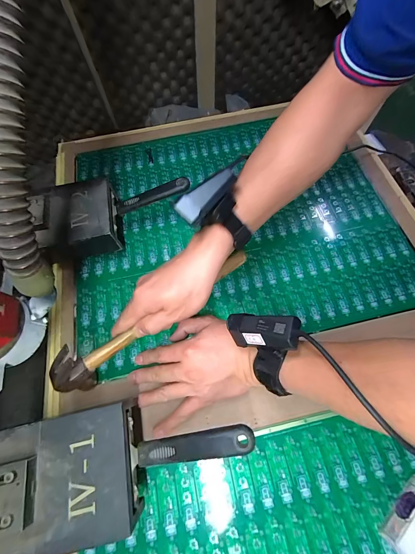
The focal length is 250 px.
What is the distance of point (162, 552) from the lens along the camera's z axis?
31.0 cm

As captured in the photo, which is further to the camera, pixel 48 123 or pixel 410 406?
pixel 48 123

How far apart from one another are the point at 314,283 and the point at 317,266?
31 mm

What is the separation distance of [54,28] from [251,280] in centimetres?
69.3

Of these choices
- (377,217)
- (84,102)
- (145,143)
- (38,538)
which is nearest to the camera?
(38,538)

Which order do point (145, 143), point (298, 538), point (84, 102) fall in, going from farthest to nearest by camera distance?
point (84, 102) > point (145, 143) > point (298, 538)

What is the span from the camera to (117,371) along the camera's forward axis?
1.203 feet

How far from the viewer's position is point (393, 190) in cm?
46.5

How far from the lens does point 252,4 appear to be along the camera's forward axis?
52.2cm

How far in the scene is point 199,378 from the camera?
308 mm

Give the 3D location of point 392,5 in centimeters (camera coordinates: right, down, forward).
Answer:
(15.5, -22.8, 18.8)

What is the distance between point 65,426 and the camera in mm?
271

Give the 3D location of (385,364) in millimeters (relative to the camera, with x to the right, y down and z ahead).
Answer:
(141, 66, 212)

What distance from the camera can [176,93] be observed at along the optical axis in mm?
691

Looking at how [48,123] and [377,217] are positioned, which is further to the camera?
[48,123]

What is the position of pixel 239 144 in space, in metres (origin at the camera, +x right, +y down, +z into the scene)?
(0.066, -0.277, 0.493)

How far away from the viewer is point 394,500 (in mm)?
321

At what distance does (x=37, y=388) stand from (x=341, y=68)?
2.484 feet

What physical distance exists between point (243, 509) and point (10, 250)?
0.372 meters

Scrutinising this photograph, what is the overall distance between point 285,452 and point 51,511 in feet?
0.826

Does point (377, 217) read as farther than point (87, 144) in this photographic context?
No

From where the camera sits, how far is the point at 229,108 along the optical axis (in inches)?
29.36

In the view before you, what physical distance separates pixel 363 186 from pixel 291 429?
42.1cm
